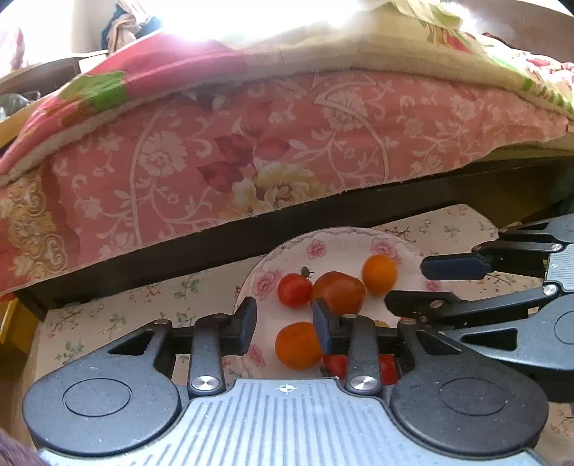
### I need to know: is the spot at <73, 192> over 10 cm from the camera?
yes

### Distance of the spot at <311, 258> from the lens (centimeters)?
Its depth is about 24.7 cm.

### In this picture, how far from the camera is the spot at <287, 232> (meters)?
Looks like 0.265 m.

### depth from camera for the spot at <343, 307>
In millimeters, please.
It's 190 mm away.

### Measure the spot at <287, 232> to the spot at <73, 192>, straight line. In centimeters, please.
They're about 21.8 cm apart.

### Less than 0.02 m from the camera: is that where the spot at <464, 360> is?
no

